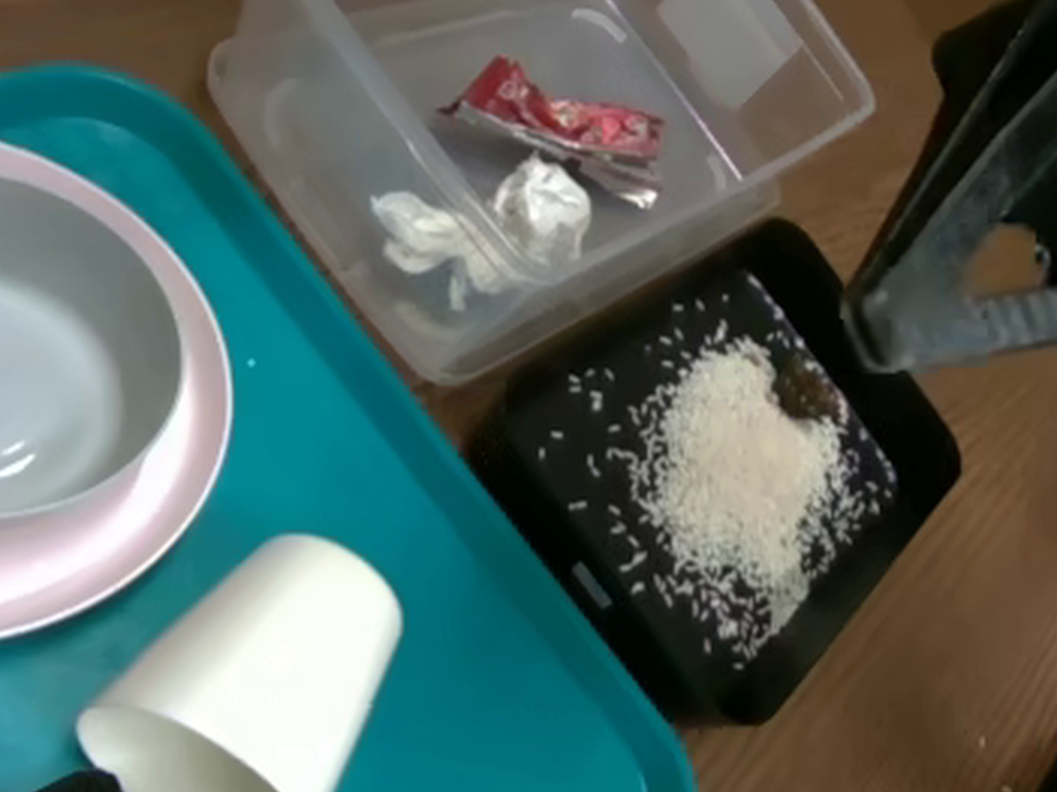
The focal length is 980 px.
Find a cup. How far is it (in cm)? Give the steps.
Position in the image: (257, 685)
Edge pixels: (154, 642), (361, 733)
Apparent size = sqrt((361 - 154)^2 + (733 - 642)^2) = 226 px
Real size: about 6.6 cm
Distance from the camera = focal length * real size / apparent size = 980 * 6.6 / 226 = 28.6 cm
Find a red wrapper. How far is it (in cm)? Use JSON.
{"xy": [552, 115], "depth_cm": 50.3}
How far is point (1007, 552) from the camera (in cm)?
63.5
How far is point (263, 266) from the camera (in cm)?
40.8
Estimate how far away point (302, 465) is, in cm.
38.8
